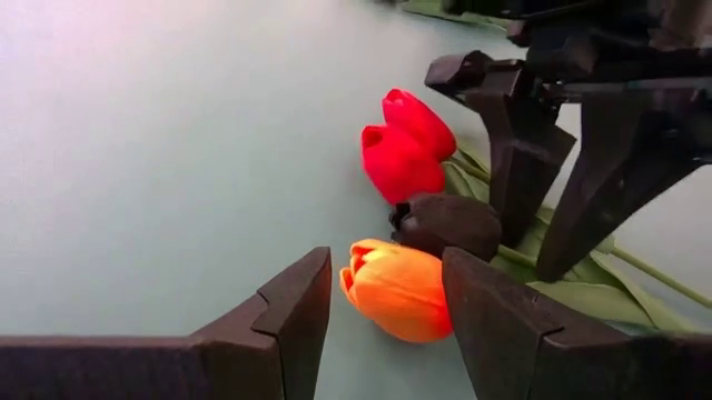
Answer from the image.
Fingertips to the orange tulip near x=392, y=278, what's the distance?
9 millimetres.
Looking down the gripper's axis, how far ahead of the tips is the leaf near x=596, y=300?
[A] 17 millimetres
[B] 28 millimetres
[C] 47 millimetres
C
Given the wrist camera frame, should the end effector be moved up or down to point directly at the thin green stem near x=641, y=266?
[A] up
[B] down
B
